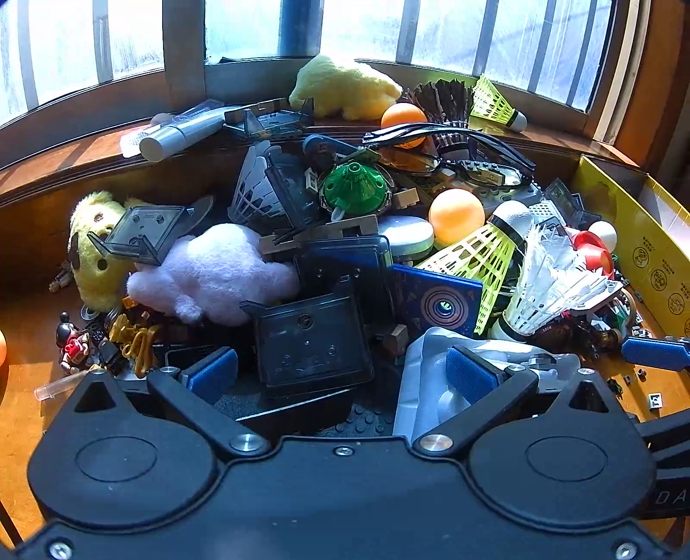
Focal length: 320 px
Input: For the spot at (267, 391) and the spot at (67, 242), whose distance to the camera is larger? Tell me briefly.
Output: The spot at (67, 242) is farther.
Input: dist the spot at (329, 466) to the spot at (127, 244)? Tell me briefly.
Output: Roughly 193 millimeters.
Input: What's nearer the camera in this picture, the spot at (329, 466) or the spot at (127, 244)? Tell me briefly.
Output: The spot at (329, 466) is in front.
